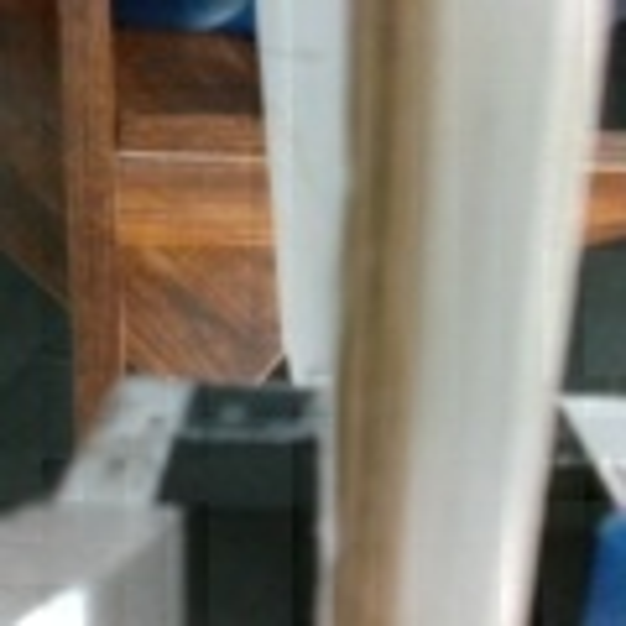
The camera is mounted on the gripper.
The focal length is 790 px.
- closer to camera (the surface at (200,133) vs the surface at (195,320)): the surface at (200,133)
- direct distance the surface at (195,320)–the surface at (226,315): 1.4 centimeters
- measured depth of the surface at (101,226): 20.6 centimeters
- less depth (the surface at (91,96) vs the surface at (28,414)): the surface at (91,96)
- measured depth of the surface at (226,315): 36.3 centimeters
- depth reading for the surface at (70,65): 20.7 centimeters
